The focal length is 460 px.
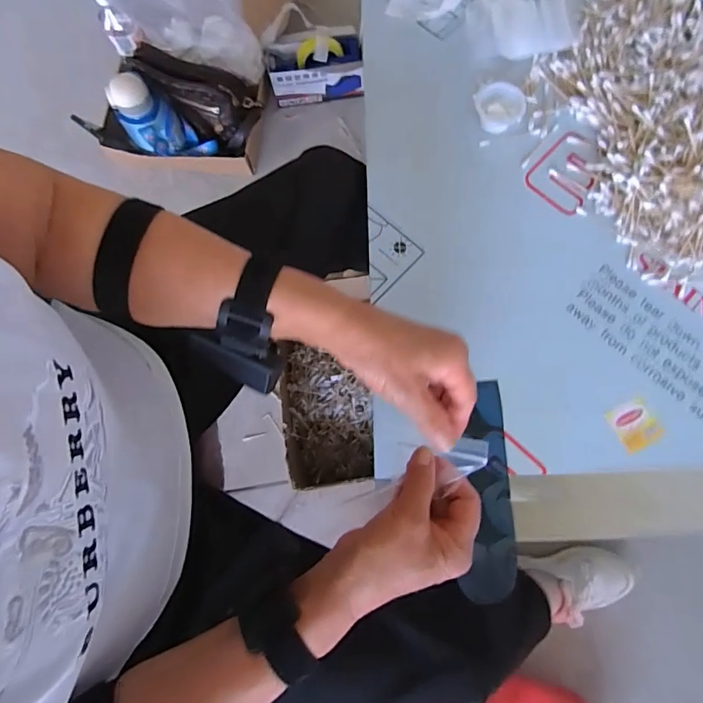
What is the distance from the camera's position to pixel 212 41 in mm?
928

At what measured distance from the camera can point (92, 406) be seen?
0.230 meters

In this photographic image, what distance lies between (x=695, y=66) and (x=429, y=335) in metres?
0.449

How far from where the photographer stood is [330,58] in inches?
38.03

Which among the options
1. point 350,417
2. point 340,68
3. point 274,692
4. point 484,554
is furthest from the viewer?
point 340,68

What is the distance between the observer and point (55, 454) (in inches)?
7.89

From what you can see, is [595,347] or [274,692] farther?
[595,347]

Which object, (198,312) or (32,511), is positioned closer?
(32,511)

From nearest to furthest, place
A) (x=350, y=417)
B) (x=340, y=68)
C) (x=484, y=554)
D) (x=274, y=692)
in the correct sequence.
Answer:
(x=274, y=692) → (x=484, y=554) → (x=350, y=417) → (x=340, y=68)

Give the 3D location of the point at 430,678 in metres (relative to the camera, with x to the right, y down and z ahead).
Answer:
(0.069, 0.279, 0.403)

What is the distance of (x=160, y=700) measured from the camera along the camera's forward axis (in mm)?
272

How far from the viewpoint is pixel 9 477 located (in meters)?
0.179

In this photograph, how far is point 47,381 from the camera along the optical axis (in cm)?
20.5

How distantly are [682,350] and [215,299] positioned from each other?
0.442 metres

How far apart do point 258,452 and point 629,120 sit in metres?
0.782

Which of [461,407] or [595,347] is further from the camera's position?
[595,347]

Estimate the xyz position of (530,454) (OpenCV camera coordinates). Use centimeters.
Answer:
(17.2, 9.8, 43.5)

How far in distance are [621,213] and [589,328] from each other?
130 mm

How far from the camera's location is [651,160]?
1.473 feet

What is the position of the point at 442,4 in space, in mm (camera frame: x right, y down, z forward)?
(111, -423, 538)

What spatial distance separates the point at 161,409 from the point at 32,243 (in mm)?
144

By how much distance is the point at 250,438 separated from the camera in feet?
2.990

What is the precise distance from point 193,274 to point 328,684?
357 mm
